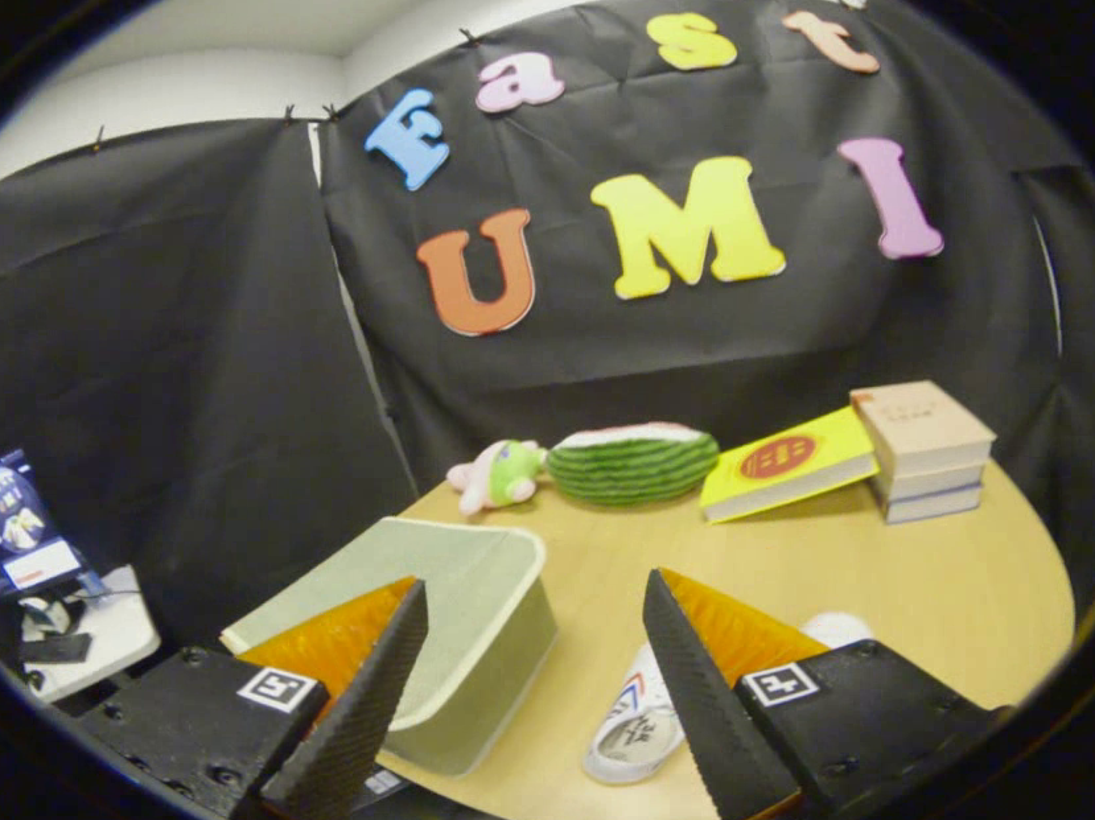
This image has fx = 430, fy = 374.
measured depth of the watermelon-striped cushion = 666 millimetres
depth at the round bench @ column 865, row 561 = 387 millimetres
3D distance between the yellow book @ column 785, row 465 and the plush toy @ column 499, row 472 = 493 millimetres
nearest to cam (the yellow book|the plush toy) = the yellow book
